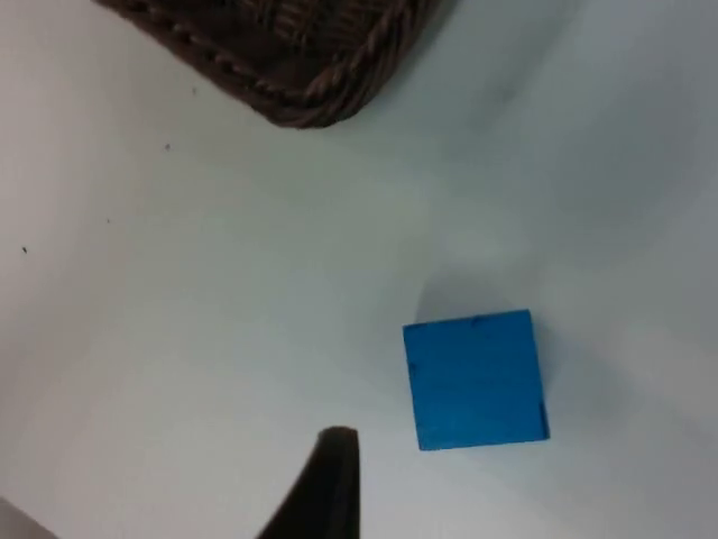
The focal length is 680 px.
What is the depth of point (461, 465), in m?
0.305
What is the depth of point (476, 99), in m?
0.318
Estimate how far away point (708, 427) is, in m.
0.289
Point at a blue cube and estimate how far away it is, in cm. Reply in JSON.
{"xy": [475, 375], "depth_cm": 26.1}
